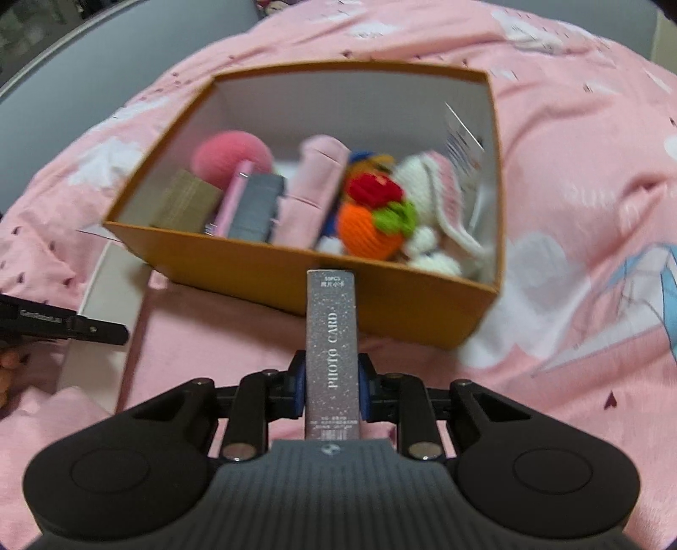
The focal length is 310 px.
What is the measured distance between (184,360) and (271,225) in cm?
14.5

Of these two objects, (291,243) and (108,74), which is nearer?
(291,243)

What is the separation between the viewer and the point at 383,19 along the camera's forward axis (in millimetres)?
536

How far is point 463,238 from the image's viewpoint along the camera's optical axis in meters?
0.19

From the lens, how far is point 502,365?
0.22 meters

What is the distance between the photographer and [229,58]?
0.56 meters

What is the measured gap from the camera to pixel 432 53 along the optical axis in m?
0.44

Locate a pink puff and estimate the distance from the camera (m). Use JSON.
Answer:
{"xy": [228, 156], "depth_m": 0.281}

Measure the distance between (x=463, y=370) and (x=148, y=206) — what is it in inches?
12.32

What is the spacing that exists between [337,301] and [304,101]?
0.27m

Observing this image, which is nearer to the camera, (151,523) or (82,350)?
(151,523)

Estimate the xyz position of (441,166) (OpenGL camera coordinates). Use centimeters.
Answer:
(7.4, 8.1, -19.8)

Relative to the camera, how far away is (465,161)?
20.6 cm

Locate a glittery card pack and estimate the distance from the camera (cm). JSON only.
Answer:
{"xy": [331, 339], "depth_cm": 12.6}

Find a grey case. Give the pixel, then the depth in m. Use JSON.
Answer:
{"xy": [255, 204], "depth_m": 0.243}

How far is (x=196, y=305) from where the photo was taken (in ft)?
0.95

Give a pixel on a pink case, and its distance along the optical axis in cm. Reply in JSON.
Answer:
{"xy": [310, 191], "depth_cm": 22.6}

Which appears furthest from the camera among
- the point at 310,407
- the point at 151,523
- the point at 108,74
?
the point at 108,74

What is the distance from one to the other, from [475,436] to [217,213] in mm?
269

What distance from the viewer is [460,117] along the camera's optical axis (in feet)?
0.87

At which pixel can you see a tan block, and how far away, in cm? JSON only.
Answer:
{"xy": [186, 202], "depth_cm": 25.0}

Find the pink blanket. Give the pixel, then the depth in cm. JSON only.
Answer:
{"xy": [593, 177], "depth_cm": 19.3}

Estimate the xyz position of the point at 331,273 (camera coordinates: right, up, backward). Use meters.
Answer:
(-0.001, 0.005, -0.144)
